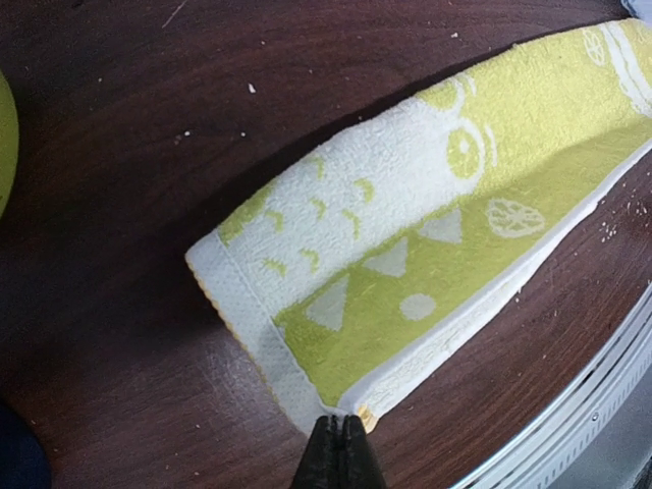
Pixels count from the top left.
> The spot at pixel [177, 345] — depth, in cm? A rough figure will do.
That's 14 cm.
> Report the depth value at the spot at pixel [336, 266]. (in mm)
Approximately 144 mm.
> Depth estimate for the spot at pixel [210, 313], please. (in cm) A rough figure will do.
I'd say 14 cm.
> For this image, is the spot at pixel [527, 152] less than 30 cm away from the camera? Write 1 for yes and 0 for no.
1
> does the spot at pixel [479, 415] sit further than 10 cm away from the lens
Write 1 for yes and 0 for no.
1
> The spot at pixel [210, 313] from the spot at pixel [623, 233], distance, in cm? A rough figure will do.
Close to 34 cm.
